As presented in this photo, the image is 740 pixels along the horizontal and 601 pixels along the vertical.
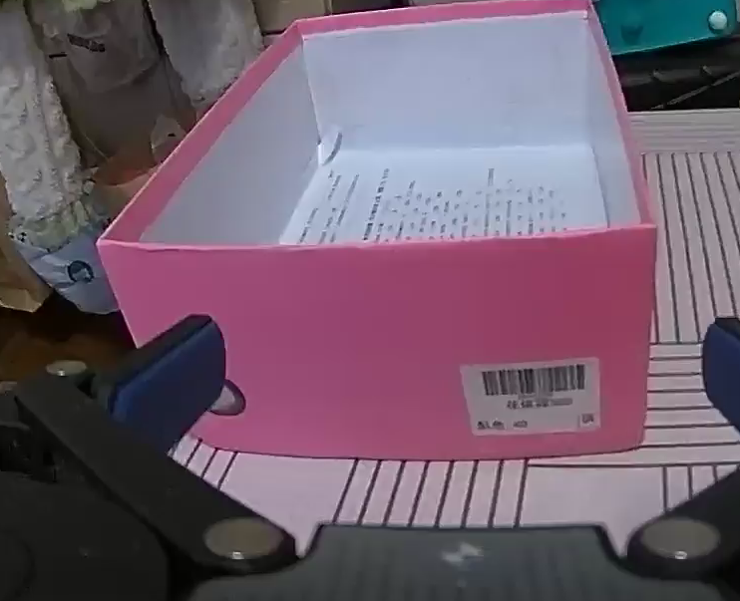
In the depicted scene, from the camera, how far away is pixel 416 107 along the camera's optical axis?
0.508 m

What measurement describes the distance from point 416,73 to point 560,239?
0.986 ft

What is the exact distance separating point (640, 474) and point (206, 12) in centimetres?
115.1

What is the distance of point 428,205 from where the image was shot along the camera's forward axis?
469mm

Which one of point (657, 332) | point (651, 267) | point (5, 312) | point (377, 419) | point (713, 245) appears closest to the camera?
point (651, 267)

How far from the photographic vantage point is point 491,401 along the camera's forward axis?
0.277 meters

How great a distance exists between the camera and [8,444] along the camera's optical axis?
0.089m

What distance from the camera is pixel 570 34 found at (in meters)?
0.451

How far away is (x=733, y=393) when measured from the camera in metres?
0.119

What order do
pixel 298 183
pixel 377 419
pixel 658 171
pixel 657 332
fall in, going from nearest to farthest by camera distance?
pixel 377 419 → pixel 657 332 → pixel 658 171 → pixel 298 183

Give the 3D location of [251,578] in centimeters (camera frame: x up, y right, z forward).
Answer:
(-2.4, -1.1, 6.1)

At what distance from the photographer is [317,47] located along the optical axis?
49.6 centimetres

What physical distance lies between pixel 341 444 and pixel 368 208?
0.208 metres

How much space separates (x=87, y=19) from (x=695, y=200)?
48.19 inches

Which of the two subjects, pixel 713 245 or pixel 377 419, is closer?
pixel 377 419

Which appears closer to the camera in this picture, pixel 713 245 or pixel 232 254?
pixel 232 254

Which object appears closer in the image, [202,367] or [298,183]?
[202,367]

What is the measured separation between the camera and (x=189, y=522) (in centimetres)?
6.9

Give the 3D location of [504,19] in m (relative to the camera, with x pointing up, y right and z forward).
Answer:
(0.183, 0.087, 0.457)

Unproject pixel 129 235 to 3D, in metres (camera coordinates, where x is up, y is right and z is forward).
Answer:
(0.023, -0.099, 0.293)

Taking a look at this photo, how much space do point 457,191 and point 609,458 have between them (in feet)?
0.782

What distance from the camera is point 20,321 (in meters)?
1.613

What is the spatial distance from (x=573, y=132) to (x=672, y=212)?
0.346ft
